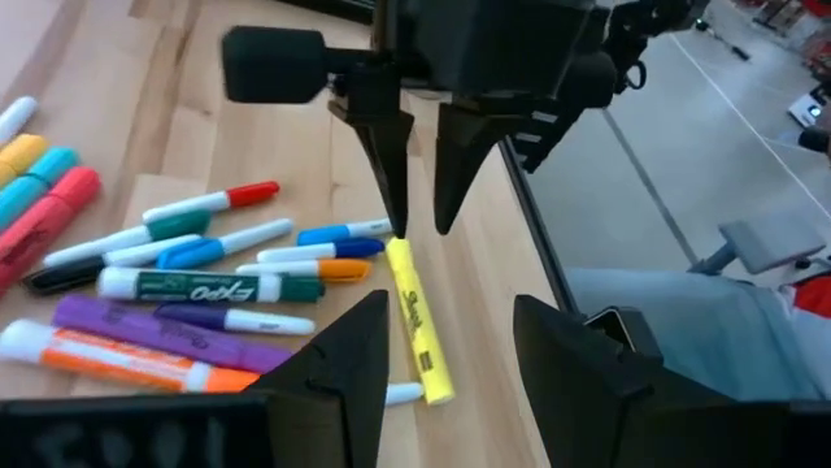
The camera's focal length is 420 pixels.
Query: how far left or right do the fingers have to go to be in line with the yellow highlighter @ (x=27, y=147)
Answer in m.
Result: 0.247 to the left
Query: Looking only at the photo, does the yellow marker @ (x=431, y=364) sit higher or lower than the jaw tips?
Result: lower
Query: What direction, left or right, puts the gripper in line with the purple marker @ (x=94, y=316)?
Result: left
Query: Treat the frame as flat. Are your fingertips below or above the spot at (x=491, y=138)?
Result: below
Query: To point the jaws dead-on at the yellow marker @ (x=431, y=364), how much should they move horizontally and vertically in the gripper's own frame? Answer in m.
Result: 0.003 to the left / 0.108 down
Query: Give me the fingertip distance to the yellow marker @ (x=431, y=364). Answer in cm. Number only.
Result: 16.4
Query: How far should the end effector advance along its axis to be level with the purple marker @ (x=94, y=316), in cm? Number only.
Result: 8.8
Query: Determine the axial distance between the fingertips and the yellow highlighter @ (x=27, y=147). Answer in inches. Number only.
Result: 6.2
